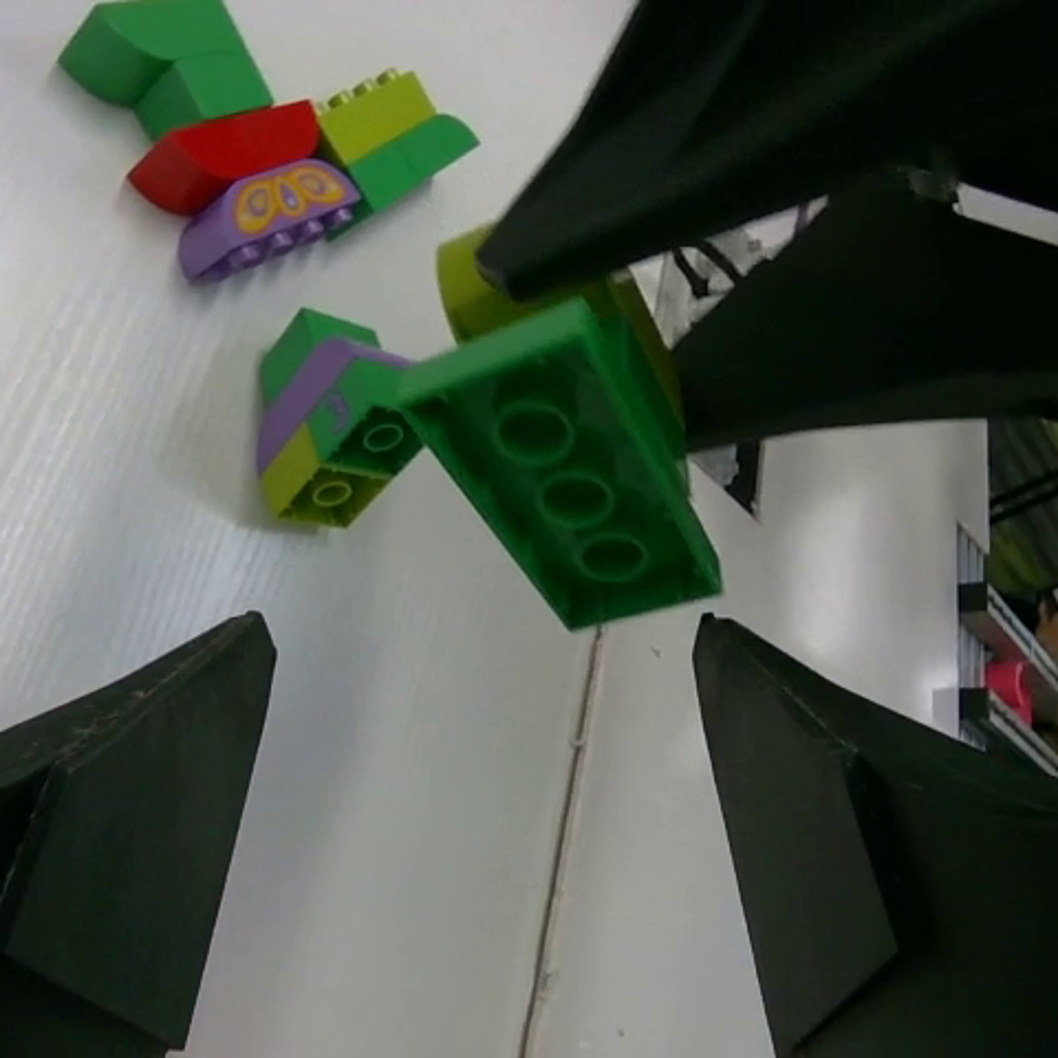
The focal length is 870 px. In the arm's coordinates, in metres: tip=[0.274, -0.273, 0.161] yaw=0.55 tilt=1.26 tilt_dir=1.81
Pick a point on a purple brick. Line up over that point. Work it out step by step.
Purple brick: pixel (285, 208)
Going straight down, the gripper lands at: (129, 693)
Gap right in the picture ≈ 0.021 m
Gap up in the picture ≈ 0.161 m
Picture right, in the arm's axes = (cos(yaw), sin(yaw)) = (cos(0.55), sin(0.55)) = (0.853, 0.523)
Picture up, in the arm's axes = (-sin(yaw), cos(yaw)) = (-0.523, 0.853)
Move = gap right × picture right + gap up × picture up = 0.021 × (0.853, 0.523) + 0.161 × (-0.523, 0.853) = (-0.066, 0.148) m
New position = tip + move = (0.274, -0.273) + (-0.066, 0.148) = (0.208, -0.125) m
Length of the move = √((-0.066)² + 0.148²) = 0.162 m
Lined up before the move (within 0.02 m)? 0.162 ≥ 0.02, so no
